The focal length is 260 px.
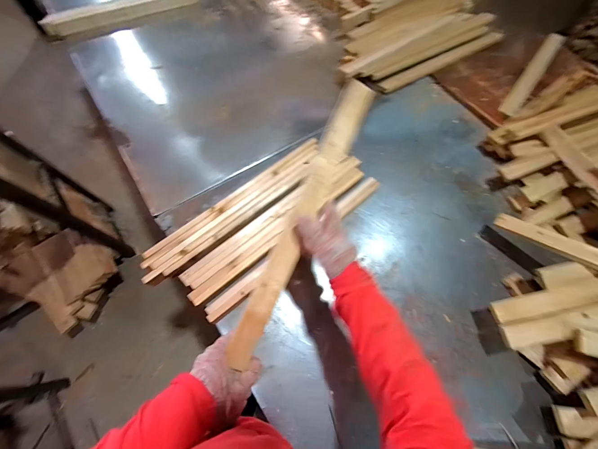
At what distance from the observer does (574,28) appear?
1505mm

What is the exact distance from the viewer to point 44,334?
1198mm

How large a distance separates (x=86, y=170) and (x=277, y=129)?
4.647ft

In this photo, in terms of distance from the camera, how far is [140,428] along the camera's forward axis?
30.1cm

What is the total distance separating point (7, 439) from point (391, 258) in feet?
5.319

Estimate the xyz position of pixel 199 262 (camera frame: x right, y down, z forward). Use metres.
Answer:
(-0.215, 0.081, 0.560)

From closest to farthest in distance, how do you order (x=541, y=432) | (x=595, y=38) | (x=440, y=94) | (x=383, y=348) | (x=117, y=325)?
(x=383, y=348) < (x=541, y=432) < (x=440, y=94) < (x=117, y=325) < (x=595, y=38)

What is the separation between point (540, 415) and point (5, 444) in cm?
177.6

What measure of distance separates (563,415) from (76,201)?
170.7cm

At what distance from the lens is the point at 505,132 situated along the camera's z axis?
26.41 inches

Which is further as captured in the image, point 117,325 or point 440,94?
point 117,325

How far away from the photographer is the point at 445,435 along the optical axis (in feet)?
0.891

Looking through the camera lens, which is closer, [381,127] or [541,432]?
[541,432]

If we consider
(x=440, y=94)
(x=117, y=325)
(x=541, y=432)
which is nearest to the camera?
(x=541, y=432)

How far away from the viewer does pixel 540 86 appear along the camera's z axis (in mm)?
806

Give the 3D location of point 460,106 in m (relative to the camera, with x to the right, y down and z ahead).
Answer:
(0.499, -0.364, 0.800)

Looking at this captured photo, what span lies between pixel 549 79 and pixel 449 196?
1.933 ft

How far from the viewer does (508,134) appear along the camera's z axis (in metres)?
0.662

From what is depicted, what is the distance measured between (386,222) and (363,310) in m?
0.359

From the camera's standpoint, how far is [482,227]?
647 millimetres

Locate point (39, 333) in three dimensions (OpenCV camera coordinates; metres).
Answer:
(-1.203, 0.506, 1.202)

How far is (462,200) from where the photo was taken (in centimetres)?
66.7
